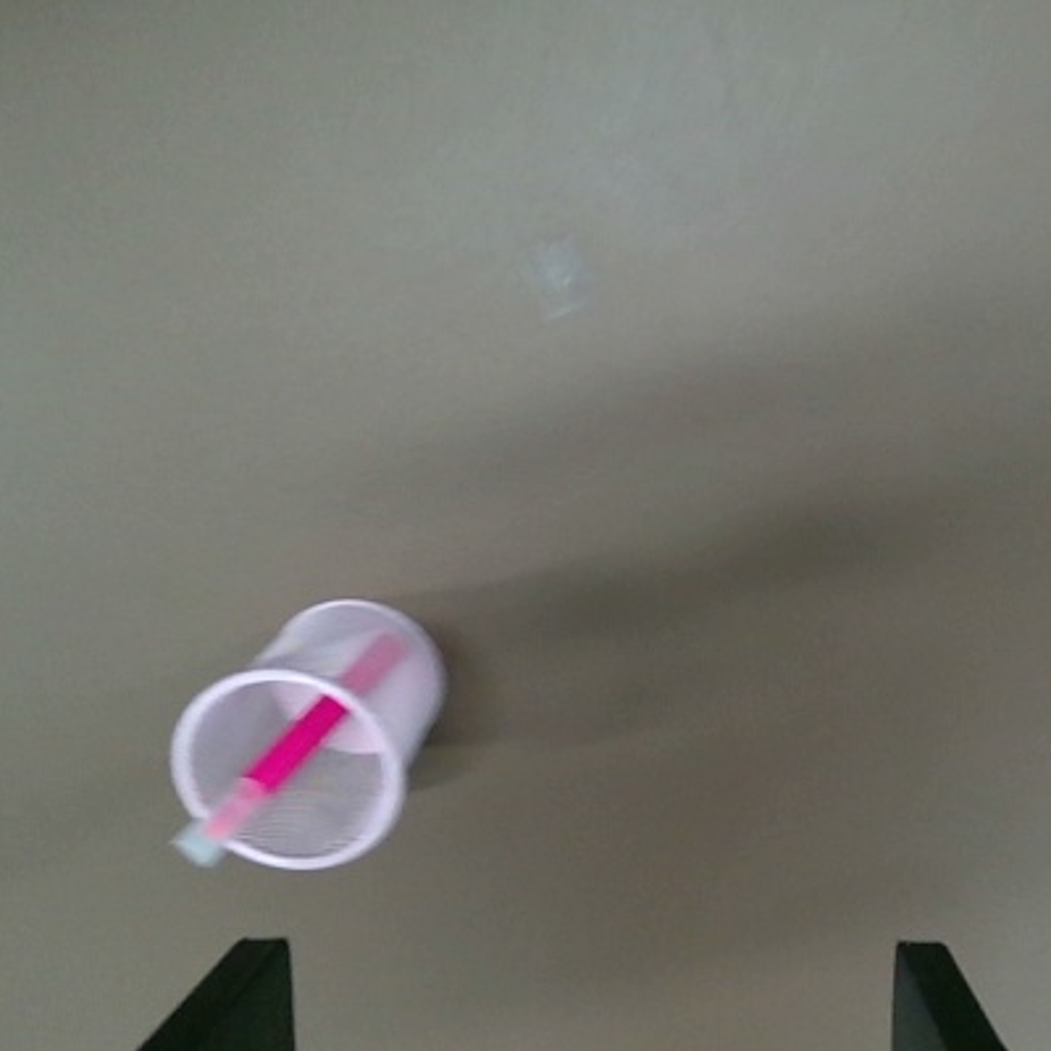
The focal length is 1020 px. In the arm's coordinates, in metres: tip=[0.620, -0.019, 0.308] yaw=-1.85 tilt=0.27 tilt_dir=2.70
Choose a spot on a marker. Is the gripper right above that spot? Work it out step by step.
Marker: at (300, 742)
Going straight down, the gripper lands at: (667, 473)
Error right in the image ≈ -0.156 m
Error up in the image ≈ -0.096 m
Image right, in the arm's axes = (cos(yaw), sin(yaw)) = (cos(-1.85), sin(-1.85)) = (-0.276, -0.961)
Image up, in the arm's axes = (-sin(yaw), cos(yaw)) = (0.961, -0.276)
Move = error right × image right + error up × image up = -0.156 × (-0.276, -0.961) + (-0.096) × (0.961, -0.276) = (-0.049, 0.176) m
Goal = tip + move = (0.620, -0.019) + (-0.049, 0.176) = (0.571, 0.157) m
Distance to move = √((-0.049)² + 0.176²) = 0.183 m
Lined up (within 0.02 m)? 0.183 ≥ 0.02, so no
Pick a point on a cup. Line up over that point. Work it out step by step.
Cup: at (337, 847)
Going straight down, the gripper lands at: (667, 473)
Error right in the image ≈ -0.137 m
Error up in the image ≈ -0.133 m
Image right, in the arm's axes = (cos(yaw), sin(yaw)) = (cos(-1.85), sin(-1.85)) = (-0.276, -0.961)
Image up, in the arm's axes = (-sin(yaw), cos(yaw)) = (0.961, -0.276)
Move = error right × image right + error up × image up = -0.137 × (-0.276, -0.961) + (-0.133) × (0.961, -0.276) = (-0.090, 0.168) m
Goal = tip + move = (0.620, -0.019) + (-0.090, 0.168) = (0.530, 0.149) m
Distance to move = √((-0.090)² + 0.168²) = 0.191 m
Lined up to begin with (within 0.02 m)? 0.191 ≥ 0.02, so no
